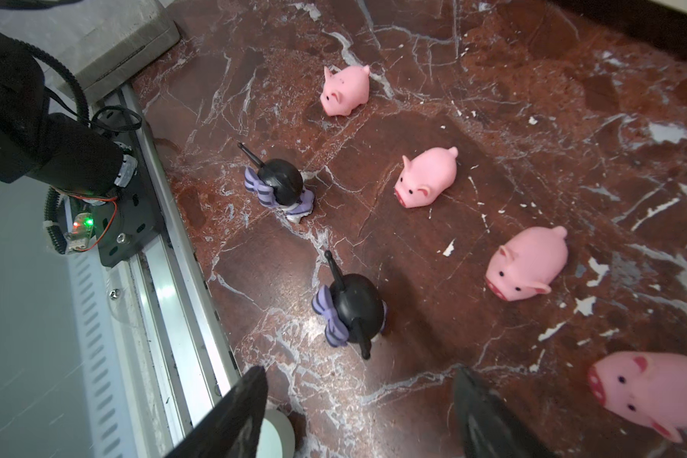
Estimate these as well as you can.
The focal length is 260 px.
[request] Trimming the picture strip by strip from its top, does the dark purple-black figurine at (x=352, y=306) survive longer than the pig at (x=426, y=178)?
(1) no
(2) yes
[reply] 2
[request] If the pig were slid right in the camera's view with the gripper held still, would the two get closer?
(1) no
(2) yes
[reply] 1
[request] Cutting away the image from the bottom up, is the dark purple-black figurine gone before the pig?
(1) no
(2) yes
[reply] 2
